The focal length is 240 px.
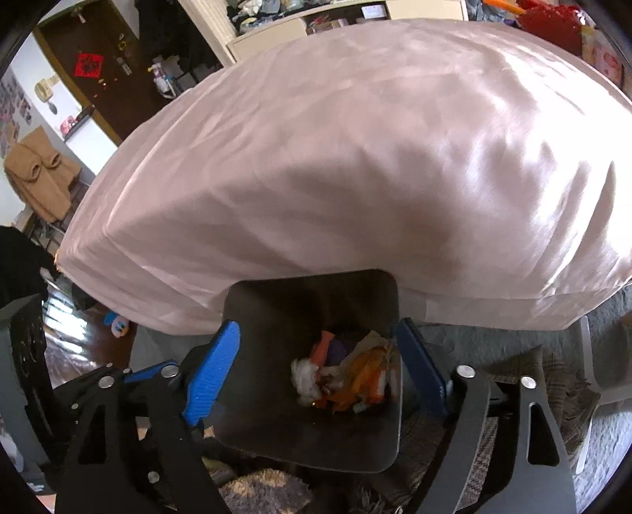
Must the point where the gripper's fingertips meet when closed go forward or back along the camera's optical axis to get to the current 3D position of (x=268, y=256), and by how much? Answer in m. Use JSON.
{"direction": "forward", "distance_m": 0.062}

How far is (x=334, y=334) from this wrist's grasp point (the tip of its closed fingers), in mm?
301

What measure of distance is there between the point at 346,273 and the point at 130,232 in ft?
0.662

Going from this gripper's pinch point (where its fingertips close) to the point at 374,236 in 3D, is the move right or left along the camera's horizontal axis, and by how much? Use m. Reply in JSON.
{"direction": "right", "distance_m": 0.036}

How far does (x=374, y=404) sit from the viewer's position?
339 mm

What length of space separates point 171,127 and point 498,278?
39.5 cm

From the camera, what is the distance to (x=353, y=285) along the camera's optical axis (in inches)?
9.00

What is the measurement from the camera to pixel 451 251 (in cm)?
13.9

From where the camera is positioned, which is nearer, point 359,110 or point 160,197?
point 359,110

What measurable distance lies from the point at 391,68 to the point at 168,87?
7.640ft

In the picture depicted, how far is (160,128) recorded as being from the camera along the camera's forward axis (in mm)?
302

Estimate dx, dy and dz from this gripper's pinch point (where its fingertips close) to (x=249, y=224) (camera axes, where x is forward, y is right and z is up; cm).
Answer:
(1.7, -4.2, 5.9)

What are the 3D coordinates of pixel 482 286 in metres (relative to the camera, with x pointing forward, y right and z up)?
(0.170, 0.141, -0.021)

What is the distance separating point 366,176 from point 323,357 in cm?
36.1

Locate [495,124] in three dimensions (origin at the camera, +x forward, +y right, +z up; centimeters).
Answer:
(7.6, 8.3, 6.3)

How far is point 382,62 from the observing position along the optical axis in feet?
0.469

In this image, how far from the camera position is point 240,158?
4.76 inches

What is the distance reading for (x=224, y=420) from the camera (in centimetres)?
21.4

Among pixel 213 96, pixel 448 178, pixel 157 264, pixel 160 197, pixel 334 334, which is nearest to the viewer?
pixel 448 178

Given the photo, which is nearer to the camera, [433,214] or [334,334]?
[433,214]

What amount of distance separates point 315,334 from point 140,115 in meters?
2.327

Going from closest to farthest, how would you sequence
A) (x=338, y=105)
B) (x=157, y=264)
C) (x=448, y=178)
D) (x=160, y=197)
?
(x=448, y=178), (x=338, y=105), (x=160, y=197), (x=157, y=264)

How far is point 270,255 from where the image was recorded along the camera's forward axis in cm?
19.1

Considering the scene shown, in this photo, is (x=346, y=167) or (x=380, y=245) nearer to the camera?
(x=346, y=167)

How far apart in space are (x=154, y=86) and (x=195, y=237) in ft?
7.944

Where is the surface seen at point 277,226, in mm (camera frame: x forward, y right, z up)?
(148, -23, 21)

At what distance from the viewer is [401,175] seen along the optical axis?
99 millimetres
